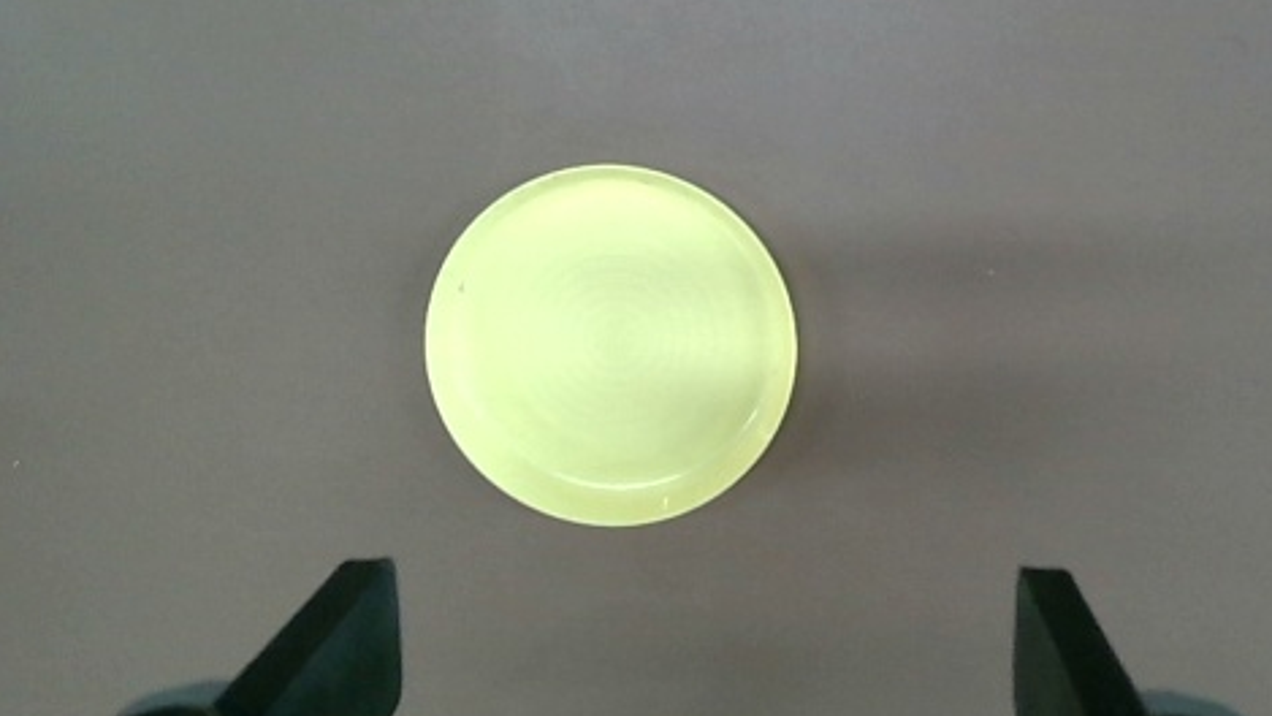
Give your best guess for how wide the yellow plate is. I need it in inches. I'd estimate 7.3 in.
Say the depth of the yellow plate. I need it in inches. Looks like 21.1 in.
